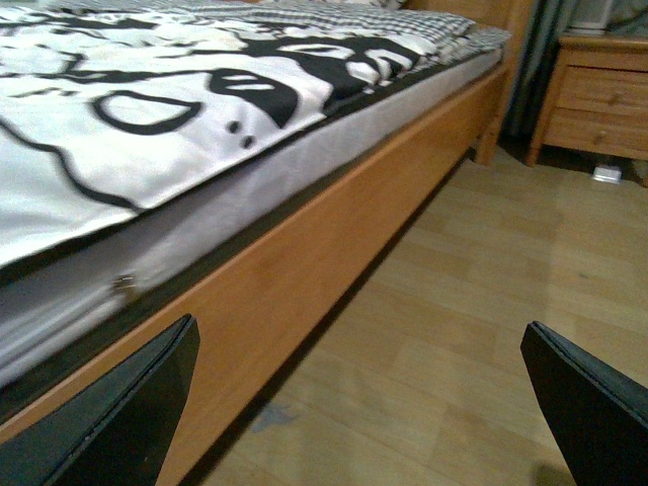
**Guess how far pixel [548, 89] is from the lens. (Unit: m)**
That's 1.429 meters.

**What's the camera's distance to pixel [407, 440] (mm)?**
Depth: 613 millimeters.

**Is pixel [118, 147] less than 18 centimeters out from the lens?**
No.

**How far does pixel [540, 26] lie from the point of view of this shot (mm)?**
1528 millimeters or so.

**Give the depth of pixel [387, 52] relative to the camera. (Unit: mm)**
It's roughly 575 millimeters from the lens.

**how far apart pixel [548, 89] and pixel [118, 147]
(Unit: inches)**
approx 62.8 inches

